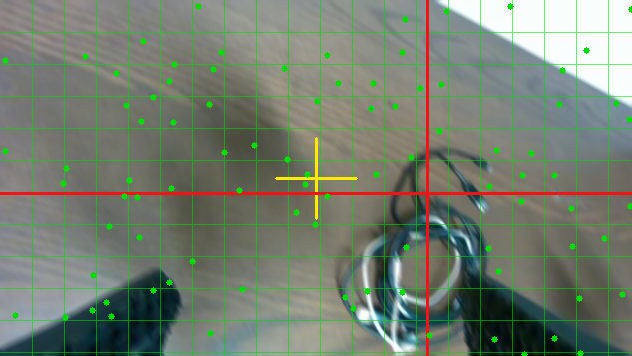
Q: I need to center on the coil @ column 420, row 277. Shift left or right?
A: right
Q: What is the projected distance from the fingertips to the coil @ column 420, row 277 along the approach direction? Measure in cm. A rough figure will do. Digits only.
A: 21
